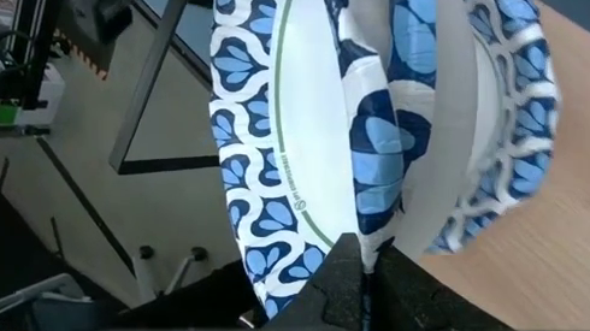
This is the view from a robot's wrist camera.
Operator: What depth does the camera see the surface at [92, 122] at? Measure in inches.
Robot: 92.3
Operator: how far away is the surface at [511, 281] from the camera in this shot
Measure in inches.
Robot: 9.1
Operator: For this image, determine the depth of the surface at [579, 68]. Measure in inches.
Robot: 8.2
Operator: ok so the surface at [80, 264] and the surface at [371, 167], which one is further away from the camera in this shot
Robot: surface at [80, 264]
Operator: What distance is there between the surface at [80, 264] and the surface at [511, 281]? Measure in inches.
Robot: 113.2
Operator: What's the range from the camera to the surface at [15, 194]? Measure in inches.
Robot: 124.5
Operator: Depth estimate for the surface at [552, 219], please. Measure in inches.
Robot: 8.7
